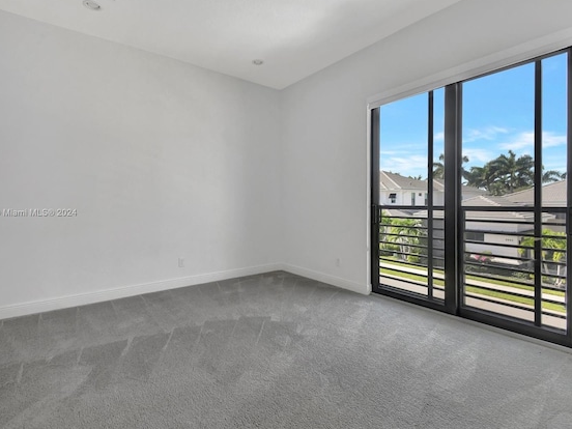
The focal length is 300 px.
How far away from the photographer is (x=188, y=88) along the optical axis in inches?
151

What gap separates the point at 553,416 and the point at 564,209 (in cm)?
141

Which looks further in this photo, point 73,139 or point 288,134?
point 288,134

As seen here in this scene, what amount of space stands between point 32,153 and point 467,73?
4.12 meters

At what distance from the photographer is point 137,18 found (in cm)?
285

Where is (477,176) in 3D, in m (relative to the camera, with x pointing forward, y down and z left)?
(2.72, -0.33, -1.69)

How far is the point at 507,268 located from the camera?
2545 mm

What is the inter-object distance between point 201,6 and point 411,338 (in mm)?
3402

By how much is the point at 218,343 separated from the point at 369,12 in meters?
3.22

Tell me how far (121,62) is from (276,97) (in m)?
2.23

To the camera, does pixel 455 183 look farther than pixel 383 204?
No

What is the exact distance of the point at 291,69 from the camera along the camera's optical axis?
4050 millimetres

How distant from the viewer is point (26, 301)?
2.82 metres

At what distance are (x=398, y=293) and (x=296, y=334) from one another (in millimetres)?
1413

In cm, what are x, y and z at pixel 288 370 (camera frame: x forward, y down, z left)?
(196, 102, -1)

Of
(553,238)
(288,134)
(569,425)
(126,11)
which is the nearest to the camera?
(569,425)

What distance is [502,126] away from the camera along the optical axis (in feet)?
8.43

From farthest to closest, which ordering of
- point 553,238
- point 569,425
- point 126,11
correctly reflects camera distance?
1. point 126,11
2. point 553,238
3. point 569,425

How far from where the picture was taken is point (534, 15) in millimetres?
2316

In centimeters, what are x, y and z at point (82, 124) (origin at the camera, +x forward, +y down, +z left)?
(311, -95, 217)

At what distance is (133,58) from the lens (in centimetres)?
341

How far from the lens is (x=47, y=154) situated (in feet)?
9.59
